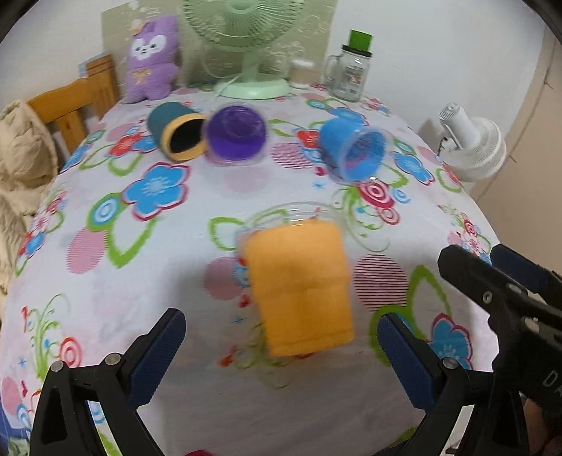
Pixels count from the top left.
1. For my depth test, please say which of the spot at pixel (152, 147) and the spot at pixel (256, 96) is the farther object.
The spot at pixel (256, 96)
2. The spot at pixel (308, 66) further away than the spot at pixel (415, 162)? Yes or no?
Yes
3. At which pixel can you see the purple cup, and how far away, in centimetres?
(236, 134), 29.2 cm
